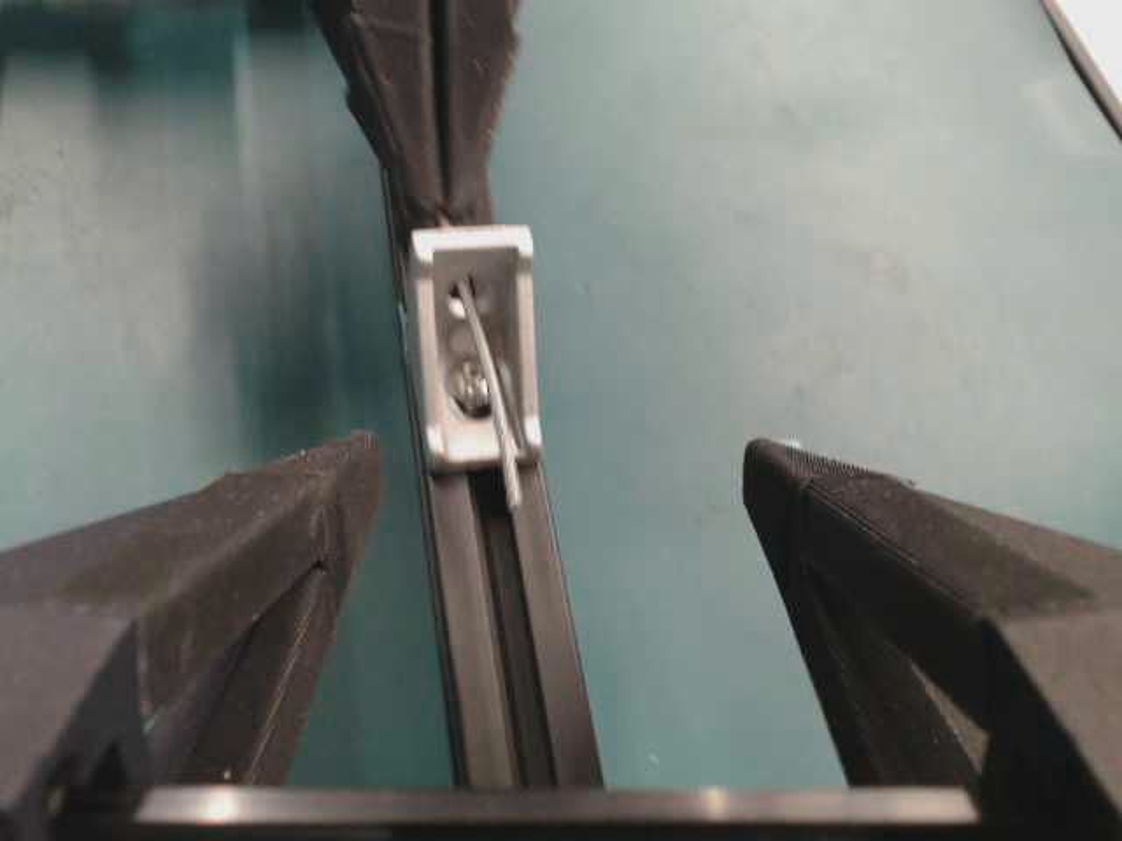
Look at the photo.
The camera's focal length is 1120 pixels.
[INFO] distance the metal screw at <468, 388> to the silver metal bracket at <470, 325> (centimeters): 1
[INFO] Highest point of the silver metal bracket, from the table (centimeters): 6
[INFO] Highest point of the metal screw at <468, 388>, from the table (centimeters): 4
